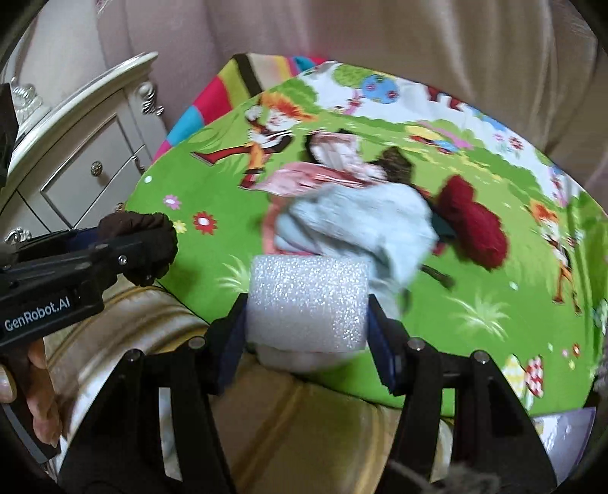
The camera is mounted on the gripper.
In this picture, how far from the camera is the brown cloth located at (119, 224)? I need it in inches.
About 4.1 in
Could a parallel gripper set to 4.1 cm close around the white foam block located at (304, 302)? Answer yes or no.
No
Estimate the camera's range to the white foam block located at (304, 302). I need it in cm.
About 10.5 cm
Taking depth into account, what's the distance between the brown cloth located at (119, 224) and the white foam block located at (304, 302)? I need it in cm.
About 11.5 cm
